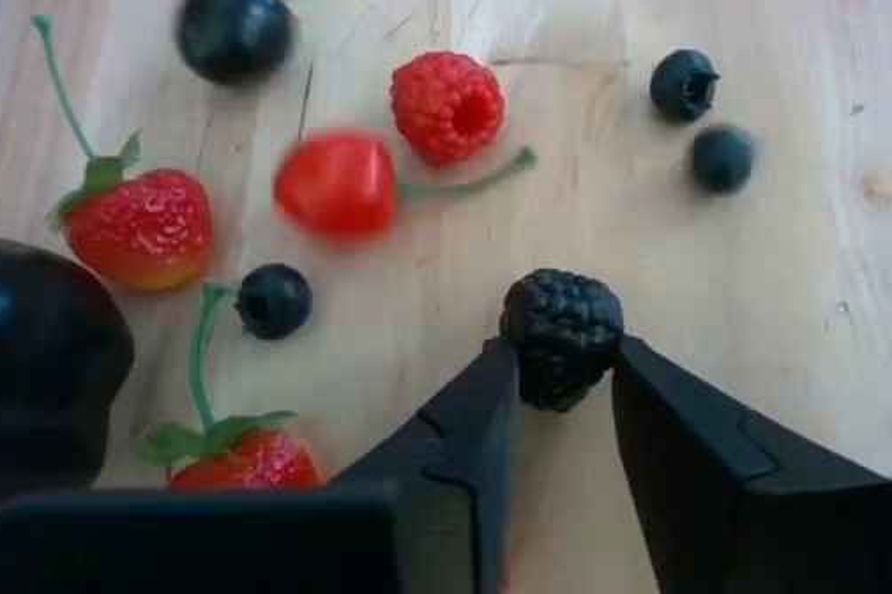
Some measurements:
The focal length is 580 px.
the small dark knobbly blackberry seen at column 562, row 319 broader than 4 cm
No.
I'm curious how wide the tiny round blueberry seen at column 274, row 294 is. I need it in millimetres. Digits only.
15
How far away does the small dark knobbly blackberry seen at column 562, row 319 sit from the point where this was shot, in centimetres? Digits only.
10.5
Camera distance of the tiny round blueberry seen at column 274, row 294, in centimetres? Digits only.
11.6
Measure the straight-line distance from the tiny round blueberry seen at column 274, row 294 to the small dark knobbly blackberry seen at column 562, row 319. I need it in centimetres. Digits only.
5.8
